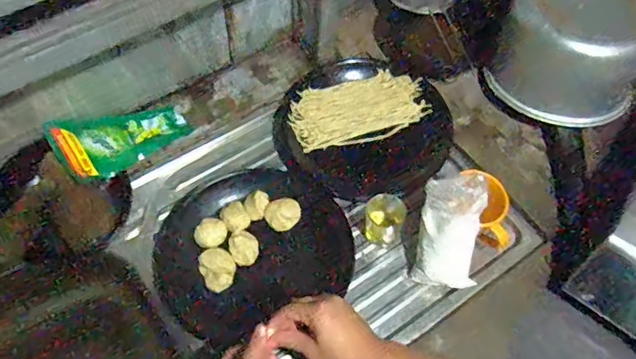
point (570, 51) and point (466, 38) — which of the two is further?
point (466, 38)

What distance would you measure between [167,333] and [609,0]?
2.282 feet

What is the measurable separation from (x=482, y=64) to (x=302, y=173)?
1.107 feet

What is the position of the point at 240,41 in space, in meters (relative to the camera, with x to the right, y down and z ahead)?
(-0.123, -0.216, 0.827)

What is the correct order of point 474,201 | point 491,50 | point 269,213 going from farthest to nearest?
1. point 491,50
2. point 269,213
3. point 474,201

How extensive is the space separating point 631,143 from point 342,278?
0.43 meters

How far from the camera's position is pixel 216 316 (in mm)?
660

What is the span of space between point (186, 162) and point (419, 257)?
37.9 centimetres

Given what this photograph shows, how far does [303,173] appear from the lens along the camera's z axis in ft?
2.48

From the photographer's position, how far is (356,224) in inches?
28.92

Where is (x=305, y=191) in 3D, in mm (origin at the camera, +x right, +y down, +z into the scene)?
(-18, 18, 740)

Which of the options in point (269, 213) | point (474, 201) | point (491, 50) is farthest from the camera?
point (491, 50)

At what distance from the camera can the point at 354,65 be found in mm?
851

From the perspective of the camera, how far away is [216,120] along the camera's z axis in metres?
0.83

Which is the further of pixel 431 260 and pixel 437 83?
pixel 437 83

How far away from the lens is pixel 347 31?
859mm

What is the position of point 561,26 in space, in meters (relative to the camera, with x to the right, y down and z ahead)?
(0.341, -0.213, 0.736)

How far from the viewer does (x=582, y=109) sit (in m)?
0.76

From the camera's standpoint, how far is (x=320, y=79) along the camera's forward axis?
839 mm

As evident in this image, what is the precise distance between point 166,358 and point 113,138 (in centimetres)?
31.3

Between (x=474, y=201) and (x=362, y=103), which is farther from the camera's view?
(x=362, y=103)

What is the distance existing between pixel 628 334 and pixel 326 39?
1.985 ft

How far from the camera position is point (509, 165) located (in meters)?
0.80
